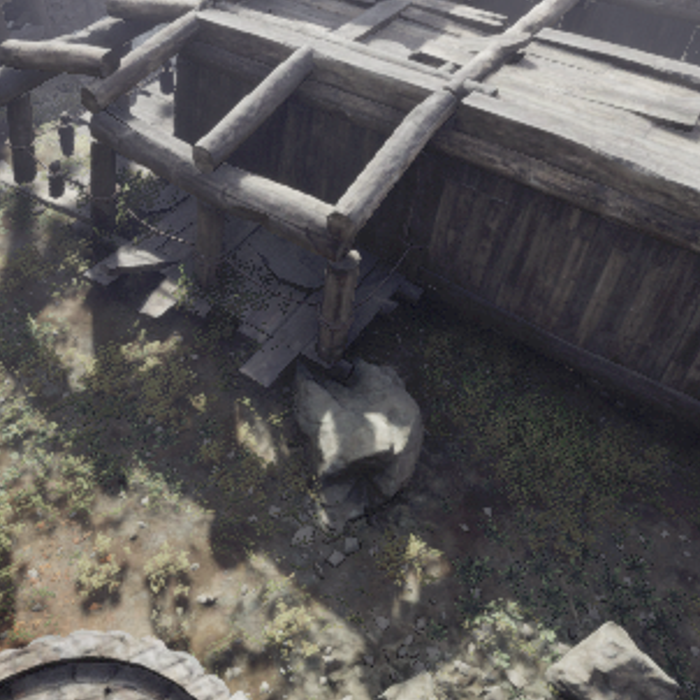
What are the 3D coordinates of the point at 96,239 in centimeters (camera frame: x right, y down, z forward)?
(-428, -187, 1199)

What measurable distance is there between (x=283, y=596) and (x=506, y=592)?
8.51ft

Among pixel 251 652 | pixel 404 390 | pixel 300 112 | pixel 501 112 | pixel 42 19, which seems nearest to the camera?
pixel 251 652

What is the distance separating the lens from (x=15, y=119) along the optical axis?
11.9 meters

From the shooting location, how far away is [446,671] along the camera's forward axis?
835 centimetres

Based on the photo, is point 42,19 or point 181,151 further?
point 42,19

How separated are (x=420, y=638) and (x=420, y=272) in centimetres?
531

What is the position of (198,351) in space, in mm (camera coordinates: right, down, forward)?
(-2292, -21, 10907)

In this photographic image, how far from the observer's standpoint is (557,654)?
28.4 feet

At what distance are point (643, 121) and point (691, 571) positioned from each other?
5.55m

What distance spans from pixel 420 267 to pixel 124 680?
6922 mm

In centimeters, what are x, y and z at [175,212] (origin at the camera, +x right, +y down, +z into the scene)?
(-309, -244, 1256)

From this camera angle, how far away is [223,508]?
31.2ft

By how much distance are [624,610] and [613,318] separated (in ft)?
11.9

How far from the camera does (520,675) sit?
8.54 metres

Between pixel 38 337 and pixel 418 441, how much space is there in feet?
19.1

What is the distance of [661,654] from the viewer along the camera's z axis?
8.85m

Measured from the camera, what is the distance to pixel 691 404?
10.3 m

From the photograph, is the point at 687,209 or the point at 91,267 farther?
the point at 91,267

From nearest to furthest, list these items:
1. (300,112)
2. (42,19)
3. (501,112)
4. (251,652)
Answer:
(251,652) → (501,112) → (300,112) → (42,19)

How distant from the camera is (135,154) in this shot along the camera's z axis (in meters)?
10.2

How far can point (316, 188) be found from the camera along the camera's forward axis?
1183 cm

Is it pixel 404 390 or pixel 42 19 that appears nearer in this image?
pixel 404 390
